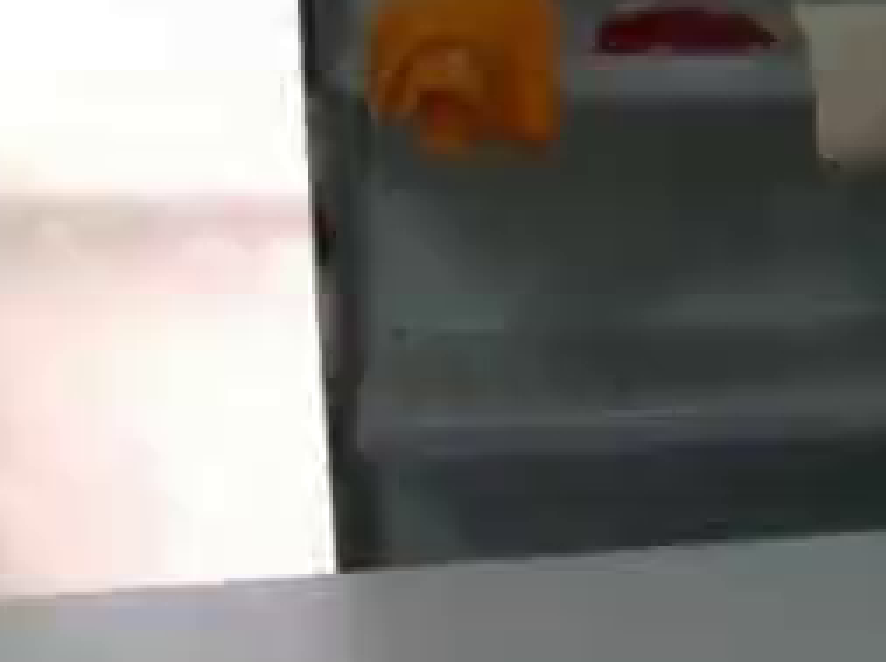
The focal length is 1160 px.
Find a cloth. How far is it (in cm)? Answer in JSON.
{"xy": [464, 47], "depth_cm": 108.6}
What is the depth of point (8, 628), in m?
0.596
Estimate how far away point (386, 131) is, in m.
1.449
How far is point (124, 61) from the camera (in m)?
1.560
